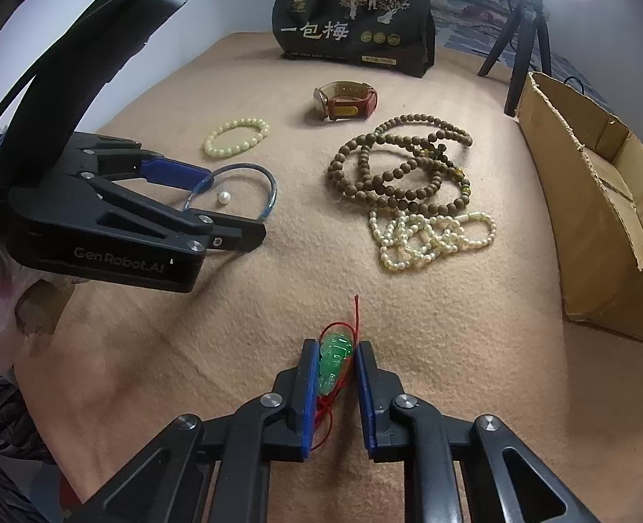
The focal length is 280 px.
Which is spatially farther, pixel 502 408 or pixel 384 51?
pixel 384 51

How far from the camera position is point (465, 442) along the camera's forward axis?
0.057 metres

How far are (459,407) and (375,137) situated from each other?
0.183 meters

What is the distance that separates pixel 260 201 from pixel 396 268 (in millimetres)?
98

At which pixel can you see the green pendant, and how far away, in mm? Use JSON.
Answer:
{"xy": [334, 358], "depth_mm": 119}

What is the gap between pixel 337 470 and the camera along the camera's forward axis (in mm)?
95

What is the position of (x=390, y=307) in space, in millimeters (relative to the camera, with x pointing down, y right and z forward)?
(22, 34, 132)

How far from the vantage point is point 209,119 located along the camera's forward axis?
25.8 centimetres

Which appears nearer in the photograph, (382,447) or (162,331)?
(382,447)

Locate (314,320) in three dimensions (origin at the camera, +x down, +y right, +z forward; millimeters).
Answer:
(28, -3, 133)

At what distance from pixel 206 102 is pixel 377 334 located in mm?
332

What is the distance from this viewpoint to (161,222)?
9.7cm

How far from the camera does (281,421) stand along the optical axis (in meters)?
0.070

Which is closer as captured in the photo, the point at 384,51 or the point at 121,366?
the point at 121,366

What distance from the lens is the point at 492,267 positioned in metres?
0.136

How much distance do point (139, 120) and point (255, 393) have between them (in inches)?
16.12

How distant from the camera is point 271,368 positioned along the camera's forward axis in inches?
4.83

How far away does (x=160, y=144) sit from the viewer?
0.815 ft
